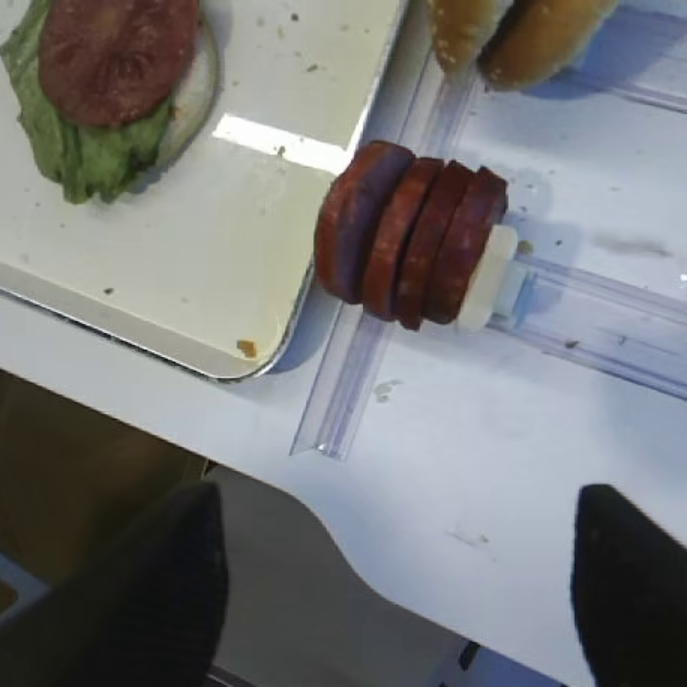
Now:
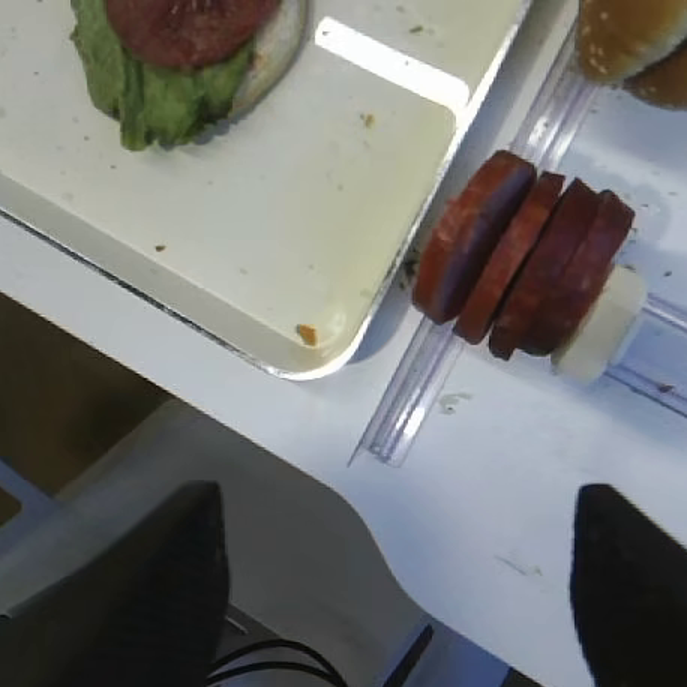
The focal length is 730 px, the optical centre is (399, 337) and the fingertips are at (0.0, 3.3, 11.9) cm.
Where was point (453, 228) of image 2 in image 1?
[337, 203]
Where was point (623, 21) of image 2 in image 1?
[453, 11]
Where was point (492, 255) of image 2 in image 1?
[380, 227]
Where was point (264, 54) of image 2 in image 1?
[182, 106]
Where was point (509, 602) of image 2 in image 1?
[463, 576]
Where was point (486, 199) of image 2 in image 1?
[363, 175]
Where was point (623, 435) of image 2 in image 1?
[542, 396]
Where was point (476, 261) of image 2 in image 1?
[368, 236]
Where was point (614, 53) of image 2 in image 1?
[455, 41]
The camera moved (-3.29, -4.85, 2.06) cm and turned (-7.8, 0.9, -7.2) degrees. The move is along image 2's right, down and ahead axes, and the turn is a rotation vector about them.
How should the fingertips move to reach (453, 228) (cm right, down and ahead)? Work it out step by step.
In image 1: (337, 203)
Lens distortion: small
With the camera's turn undone = (337, 203) rotated by (7.8, -0.9, 7.2) degrees = (347, 89)
Shift in y = 89 - 228 = -139 px
Pixels from centre = 89 - 337 = -248 px
Depth = (focal length * move down - pixels from centre * move ahead) / shift = (730 * (-4.85) - (-248) * 2.06) / (-139) = (-3540.5 - (-510.88)) / (-139) = -3029.62 / (-139) = 21.8 cm
Right of the camera = (x - centre x) * depth / focal length = (453 - 399) * 21.8 / 730 = 1.6 cm
Down from the camera = (y - centre y) * depth / focal length = (228 - 337) * 21.8 / 730 = -3.3 cm
Offset = (right, down, depth) - fingertips = (1.6, -3.3, 21.8) - (0.0, 3.3, 11.9) = (1.6, -6.6, 9.9) cm
Is that point where the fingertips would close? no
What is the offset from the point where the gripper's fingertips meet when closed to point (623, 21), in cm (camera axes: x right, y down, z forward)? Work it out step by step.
In image 1: (453, 11)
Lens distortion: small
With the camera's turn undone = (453, 11) rotated by (7.8, -0.9, 7.2) degrees = (495, -106)
Shift in x = 495 - 623 = -128 px
Pixels from centre = 495 - 399 = 96 px
Depth = (focal length * move right - pixels from centre * move ahead) / shift = (730 * (-3.29) - 96 * 2.06) / (-128) = (-2401.7 - 197.76) / (-128) = -2599.46 / (-128) = 20.3 cm
Right of the camera: about 6.1 cm
Down from the camera: about -8.7 cm
Offset = (right, down, depth) - fingertips = (6.1, -8.7, 20.3) - (0.0, 3.3, 11.9) = (6.1, -12.0, 8.4) cm
Is that point where the fingertips would close? no
